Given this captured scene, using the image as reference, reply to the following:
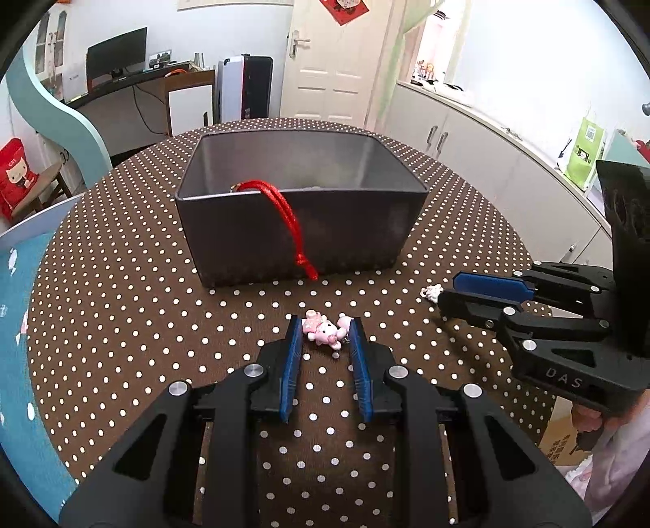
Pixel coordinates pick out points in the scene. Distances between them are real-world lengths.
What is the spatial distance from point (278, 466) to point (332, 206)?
135mm

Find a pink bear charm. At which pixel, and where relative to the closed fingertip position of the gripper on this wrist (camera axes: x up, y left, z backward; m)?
[323, 331], offset (-0.001, 0.001, 0.004)

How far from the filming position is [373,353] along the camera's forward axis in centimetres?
9.2

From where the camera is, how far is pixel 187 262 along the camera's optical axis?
16.0cm

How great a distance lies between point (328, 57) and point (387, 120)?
100.3 cm

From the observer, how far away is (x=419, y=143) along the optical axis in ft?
3.394

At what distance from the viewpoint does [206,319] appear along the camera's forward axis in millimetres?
134

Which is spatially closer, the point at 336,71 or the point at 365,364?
the point at 365,364

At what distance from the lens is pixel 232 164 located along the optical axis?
182 millimetres

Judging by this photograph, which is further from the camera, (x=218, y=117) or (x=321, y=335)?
(x=218, y=117)

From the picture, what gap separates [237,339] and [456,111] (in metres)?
1.103

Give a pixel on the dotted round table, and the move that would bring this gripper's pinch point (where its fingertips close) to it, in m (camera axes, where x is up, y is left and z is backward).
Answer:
(122, 317), offset (-0.001, 0.133, 0.011)

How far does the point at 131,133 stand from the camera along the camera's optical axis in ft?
4.536

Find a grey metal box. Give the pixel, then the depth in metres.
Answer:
[308, 227], 0.135 metres

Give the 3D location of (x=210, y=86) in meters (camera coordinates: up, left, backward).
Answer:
(0.983, 0.649, -1.033)

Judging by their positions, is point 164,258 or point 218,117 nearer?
point 164,258

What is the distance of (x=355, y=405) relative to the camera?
4.52 inches

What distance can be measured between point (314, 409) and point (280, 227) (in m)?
0.096

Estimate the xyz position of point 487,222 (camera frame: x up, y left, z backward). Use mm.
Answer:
(50, -205, -266)

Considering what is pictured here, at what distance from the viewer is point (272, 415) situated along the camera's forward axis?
65mm
